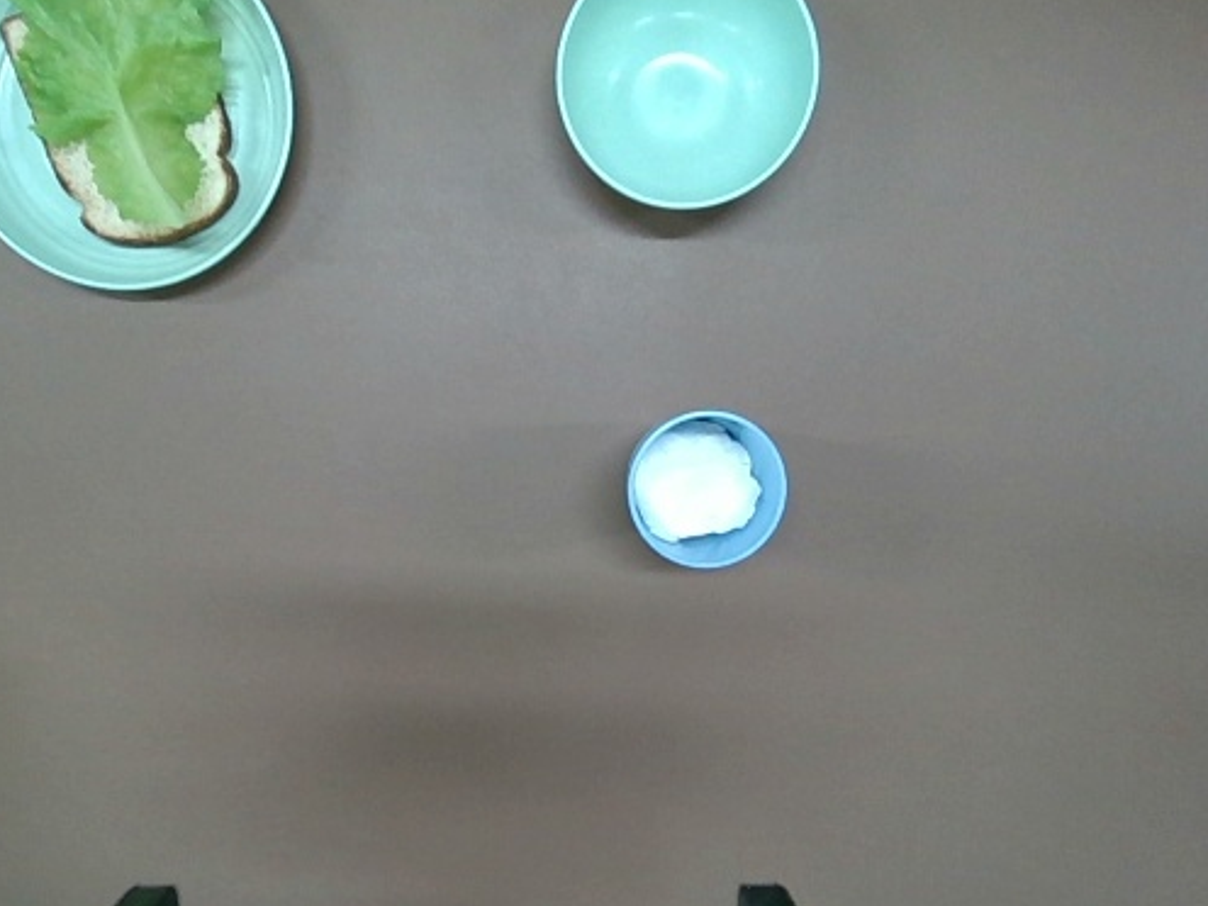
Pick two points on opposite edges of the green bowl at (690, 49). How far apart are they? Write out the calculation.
Real size ≈ 13.7 cm
Edges: (556, 81), (817, 81)
Apparent size = 817 − 556 = 261 px
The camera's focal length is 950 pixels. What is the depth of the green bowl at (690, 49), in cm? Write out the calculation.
Depth = focal length × real size / apparent size = 950 × 13.7 / 261 = 49.9 cm
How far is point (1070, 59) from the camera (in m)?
0.53
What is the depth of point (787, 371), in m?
0.56
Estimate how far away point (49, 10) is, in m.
0.51
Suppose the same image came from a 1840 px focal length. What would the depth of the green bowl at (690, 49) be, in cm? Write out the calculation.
Depth = focal length × real size / apparent size = 1840 × 13.7 / 261 = 96.6 cm
